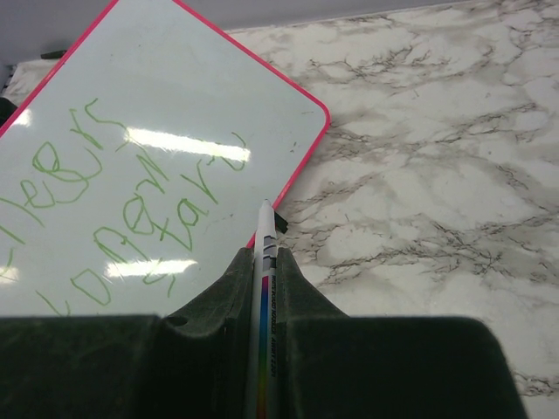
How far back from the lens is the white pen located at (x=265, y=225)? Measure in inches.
It's 6.6in away.
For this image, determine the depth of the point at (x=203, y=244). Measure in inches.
15.7in or so.
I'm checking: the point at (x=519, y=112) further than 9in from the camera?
Yes
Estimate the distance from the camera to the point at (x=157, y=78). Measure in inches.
Looks like 16.0in.
